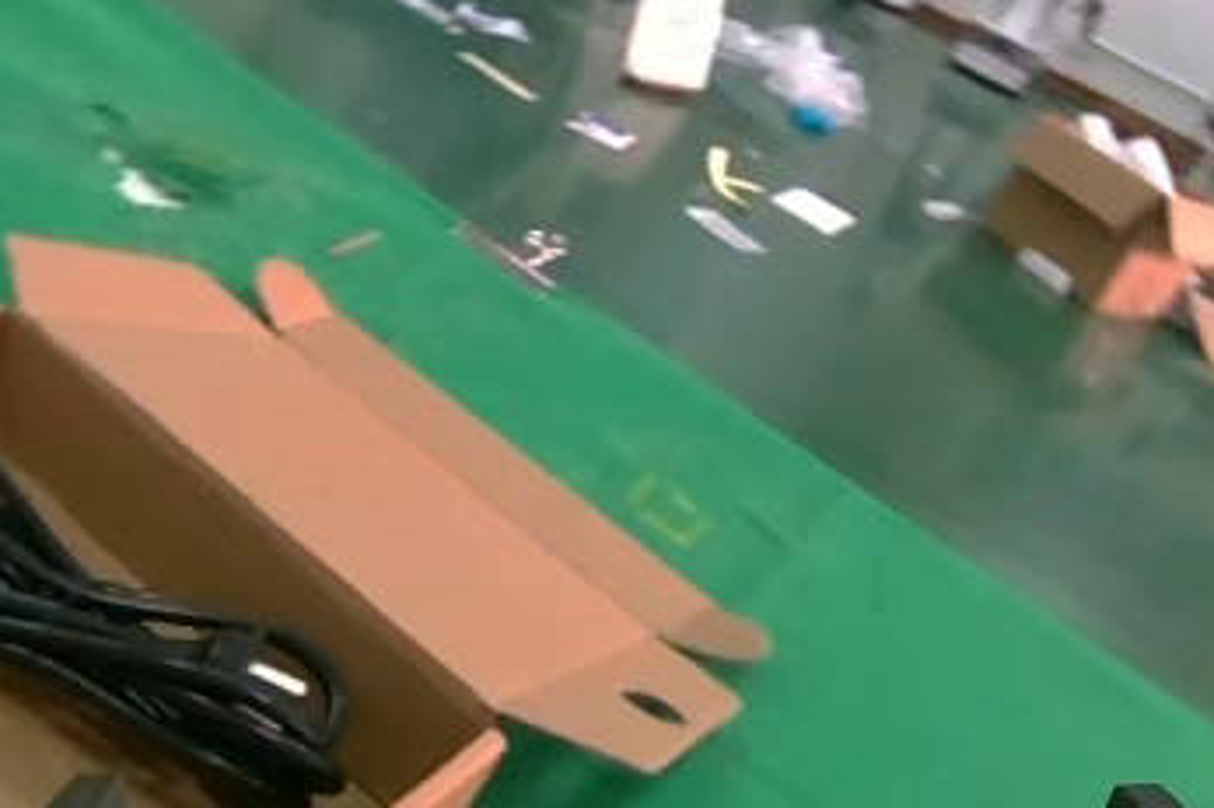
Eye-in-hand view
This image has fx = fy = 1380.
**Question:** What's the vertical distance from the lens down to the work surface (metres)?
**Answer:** 0.324 m

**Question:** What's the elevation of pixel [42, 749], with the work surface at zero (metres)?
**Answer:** 0.000 m

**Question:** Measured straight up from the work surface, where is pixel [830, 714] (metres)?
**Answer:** 0.000 m

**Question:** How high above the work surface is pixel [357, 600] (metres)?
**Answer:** 0.048 m

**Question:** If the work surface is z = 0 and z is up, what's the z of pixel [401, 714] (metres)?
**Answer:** 0.028 m

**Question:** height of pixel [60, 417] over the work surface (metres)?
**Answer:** 0.026 m

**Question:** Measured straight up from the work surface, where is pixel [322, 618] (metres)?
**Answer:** 0.035 m

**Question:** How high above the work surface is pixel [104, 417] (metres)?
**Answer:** 0.038 m

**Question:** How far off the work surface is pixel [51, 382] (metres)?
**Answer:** 0.035 m

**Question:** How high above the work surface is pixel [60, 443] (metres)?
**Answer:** 0.018 m

